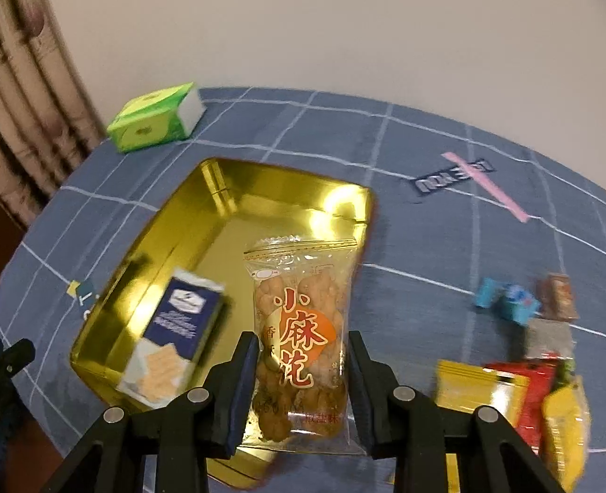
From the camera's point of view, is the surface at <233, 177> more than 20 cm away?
Yes

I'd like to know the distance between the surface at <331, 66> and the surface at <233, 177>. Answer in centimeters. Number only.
26.7

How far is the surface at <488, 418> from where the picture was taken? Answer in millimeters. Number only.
58

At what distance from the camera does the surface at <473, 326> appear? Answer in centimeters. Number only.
20.4

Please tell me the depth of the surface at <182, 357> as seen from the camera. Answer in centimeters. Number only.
19.0

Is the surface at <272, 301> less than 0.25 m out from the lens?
Yes

